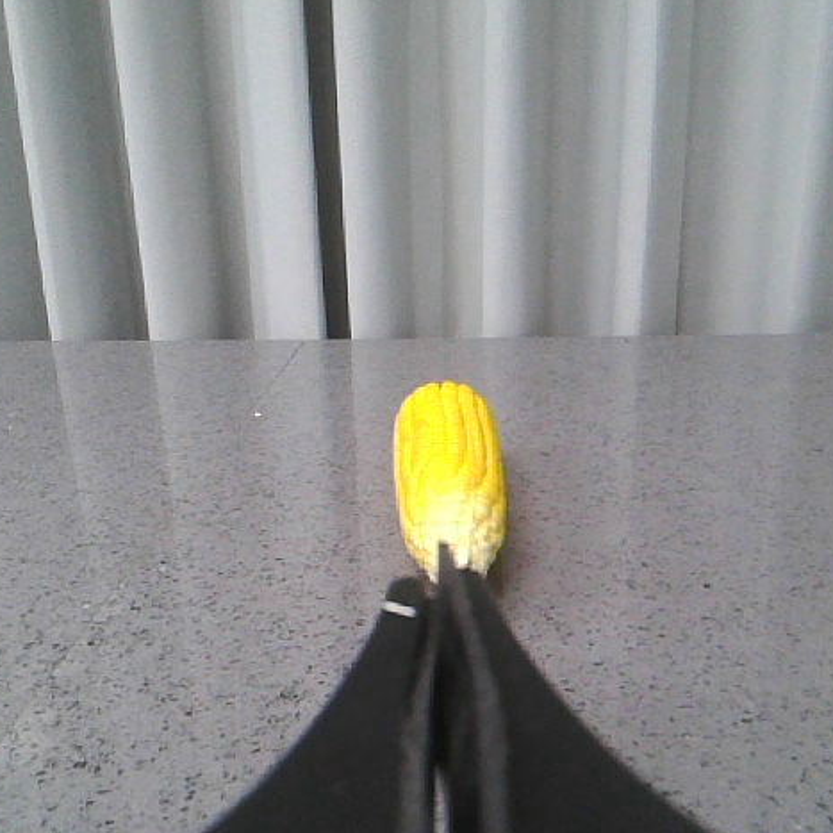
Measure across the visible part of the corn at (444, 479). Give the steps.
Actual span ≈ 4.7 cm
Endpoints: (395, 486), (505, 471)
Span in pixels = sqrt((505 - 395)^2 + (486 - 471)^2) = 111 px
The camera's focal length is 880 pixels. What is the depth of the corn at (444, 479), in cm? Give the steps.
Distance from the camera = focal length * actual span / span in pixels = 880 * 4.7 / 111 = 37.3 cm
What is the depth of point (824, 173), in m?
0.684
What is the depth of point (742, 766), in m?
0.253
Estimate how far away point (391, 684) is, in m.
0.085
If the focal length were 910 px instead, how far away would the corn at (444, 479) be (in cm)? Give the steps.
Distance from the camera = focal length * actual span / span in pixels = 910 * 4.7 / 111 = 38.5 cm
